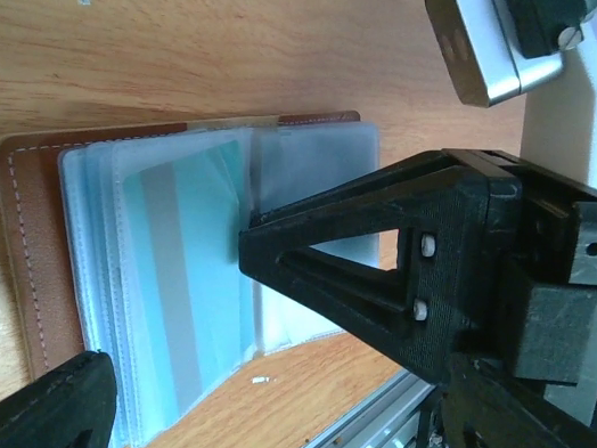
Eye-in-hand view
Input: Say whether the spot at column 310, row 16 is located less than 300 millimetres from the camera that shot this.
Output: Yes.
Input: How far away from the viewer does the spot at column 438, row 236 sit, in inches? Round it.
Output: 5 inches.
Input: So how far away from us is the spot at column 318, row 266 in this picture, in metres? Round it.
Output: 0.16 metres.
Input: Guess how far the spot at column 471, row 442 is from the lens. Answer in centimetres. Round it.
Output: 8 centimetres.
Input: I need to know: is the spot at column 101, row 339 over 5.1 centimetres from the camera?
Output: Yes.
